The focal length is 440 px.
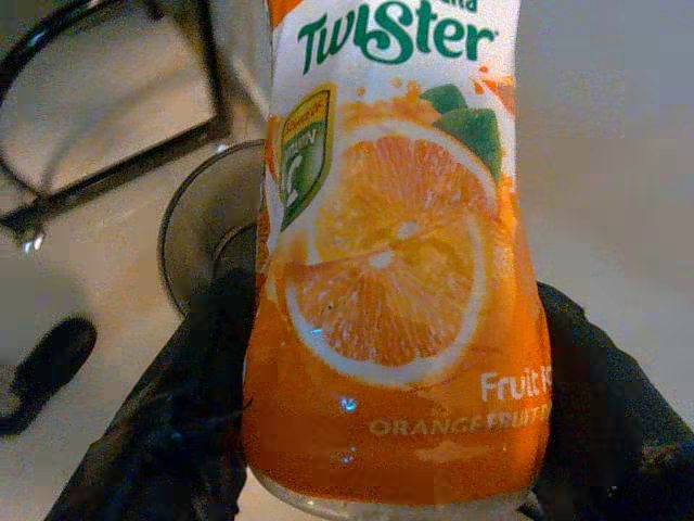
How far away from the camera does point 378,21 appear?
0.226 feet

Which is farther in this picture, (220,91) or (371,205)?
(220,91)

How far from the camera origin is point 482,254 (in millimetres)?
64

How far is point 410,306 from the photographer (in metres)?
0.062

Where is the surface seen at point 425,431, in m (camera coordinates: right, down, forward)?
(0.010, 0.023, 0.059)

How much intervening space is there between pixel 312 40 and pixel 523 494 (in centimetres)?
7.7

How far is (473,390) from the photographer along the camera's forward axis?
60 millimetres

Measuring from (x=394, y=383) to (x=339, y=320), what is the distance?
0.037 feet

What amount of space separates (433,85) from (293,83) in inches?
0.95

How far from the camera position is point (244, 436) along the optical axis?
6.6cm

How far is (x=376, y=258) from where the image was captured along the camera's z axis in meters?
0.063

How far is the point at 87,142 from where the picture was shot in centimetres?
65.8

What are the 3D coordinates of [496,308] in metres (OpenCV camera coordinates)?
(0.021, 0.008, 0.063)

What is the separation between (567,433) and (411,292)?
0.104 feet

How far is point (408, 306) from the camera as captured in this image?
62 millimetres

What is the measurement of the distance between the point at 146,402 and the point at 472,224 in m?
0.053

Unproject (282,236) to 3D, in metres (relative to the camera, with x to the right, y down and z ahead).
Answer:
(-0.010, -0.003, 0.071)

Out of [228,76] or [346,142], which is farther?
[228,76]

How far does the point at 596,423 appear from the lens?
61 millimetres
